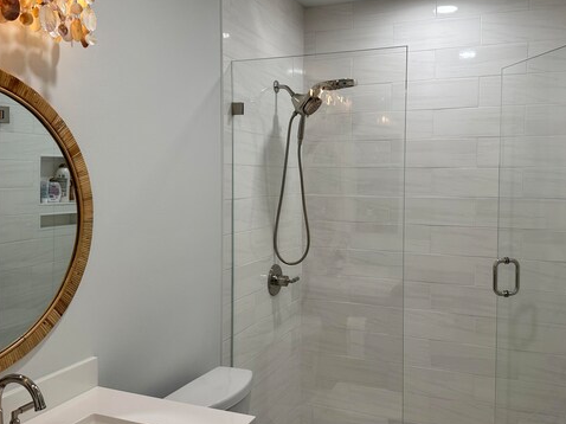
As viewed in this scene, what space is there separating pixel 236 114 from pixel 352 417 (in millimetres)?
1458

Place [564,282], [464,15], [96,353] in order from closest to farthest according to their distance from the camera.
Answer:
1. [96,353]
2. [564,282]
3. [464,15]

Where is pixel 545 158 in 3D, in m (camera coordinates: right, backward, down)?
(1.10, -2.15, -0.23)

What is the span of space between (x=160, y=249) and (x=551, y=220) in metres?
1.58

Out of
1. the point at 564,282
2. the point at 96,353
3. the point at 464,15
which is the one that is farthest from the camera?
the point at 464,15

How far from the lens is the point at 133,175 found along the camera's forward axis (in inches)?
73.3

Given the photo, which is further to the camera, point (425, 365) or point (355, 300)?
point (425, 365)

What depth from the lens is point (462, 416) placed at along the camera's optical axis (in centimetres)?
289

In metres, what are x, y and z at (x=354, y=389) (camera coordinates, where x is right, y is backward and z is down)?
(0.32, -2.34, 0.79)

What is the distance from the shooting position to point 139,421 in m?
1.49

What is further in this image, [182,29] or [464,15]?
[464,15]

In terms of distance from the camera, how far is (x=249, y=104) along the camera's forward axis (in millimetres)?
2390

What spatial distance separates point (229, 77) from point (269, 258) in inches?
33.6

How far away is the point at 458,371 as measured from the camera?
2888 mm

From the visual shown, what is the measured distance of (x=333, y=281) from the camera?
2.33 metres

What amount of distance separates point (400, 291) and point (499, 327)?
1.98 ft

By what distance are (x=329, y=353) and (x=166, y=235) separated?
921 millimetres

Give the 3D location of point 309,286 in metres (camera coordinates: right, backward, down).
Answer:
(0.12, -2.37, 0.33)

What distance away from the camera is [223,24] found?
2.39 m

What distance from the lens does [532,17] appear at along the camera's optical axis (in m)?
2.67

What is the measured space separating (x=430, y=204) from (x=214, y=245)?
1.27 metres

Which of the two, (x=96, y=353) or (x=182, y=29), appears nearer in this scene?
(x=96, y=353)

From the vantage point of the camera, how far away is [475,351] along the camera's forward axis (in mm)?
2852
